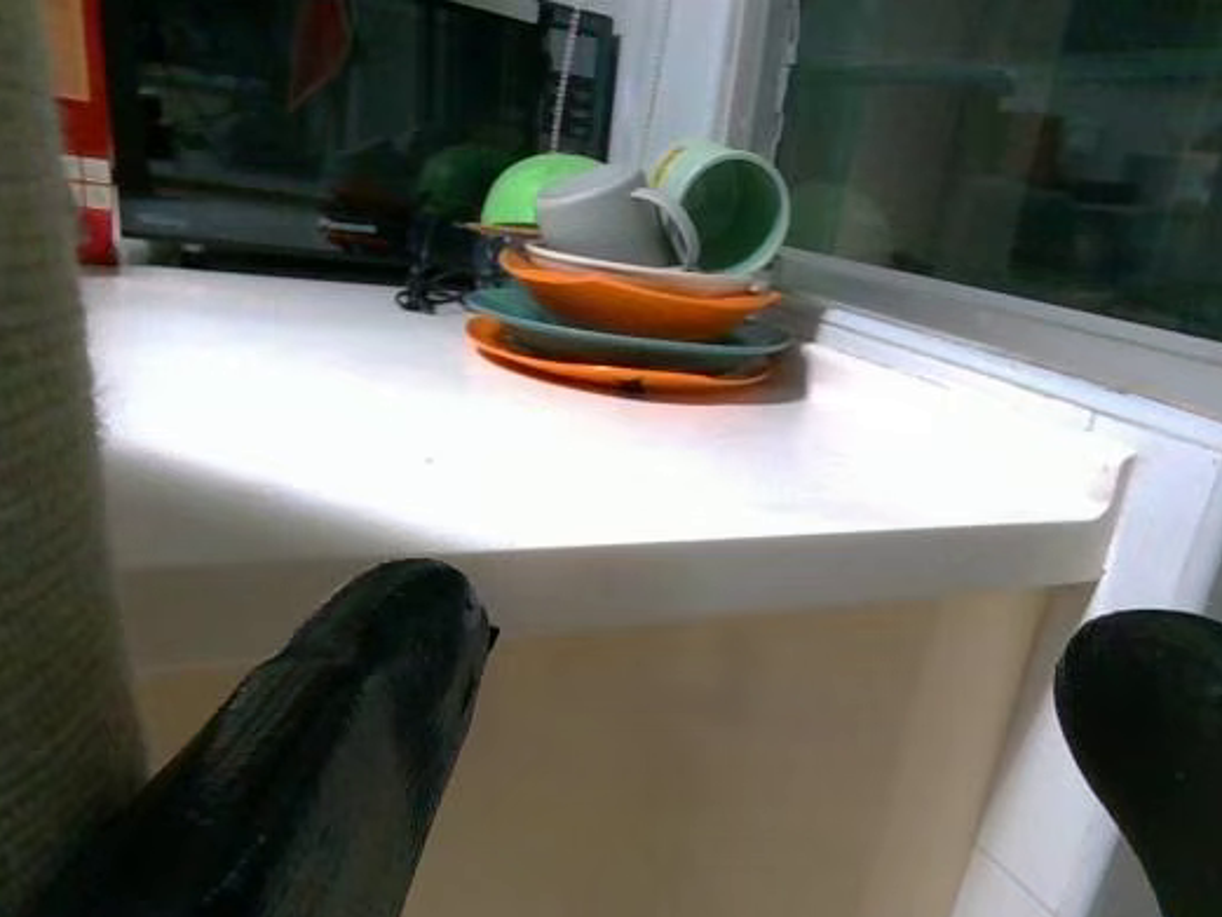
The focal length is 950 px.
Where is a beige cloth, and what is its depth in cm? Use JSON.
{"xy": [45, 732], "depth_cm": 6.0}
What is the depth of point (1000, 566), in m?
0.44
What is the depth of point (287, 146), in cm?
92.5
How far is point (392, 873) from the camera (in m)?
0.08
